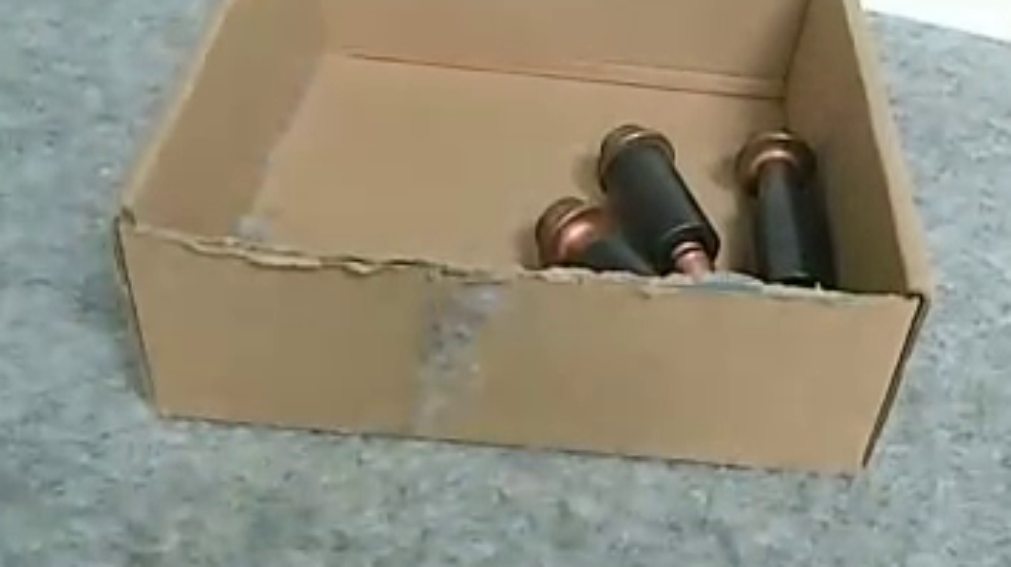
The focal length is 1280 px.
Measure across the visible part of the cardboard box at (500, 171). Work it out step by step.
True size: about 14.9 cm
Opposite edges: (151, 142), (911, 207)
Apparent size = sqrt((911 - 151)^2 + (207 - 142)^2) = 763 px
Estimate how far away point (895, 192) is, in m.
0.263
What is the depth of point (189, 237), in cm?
23.0
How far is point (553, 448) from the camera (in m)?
0.268
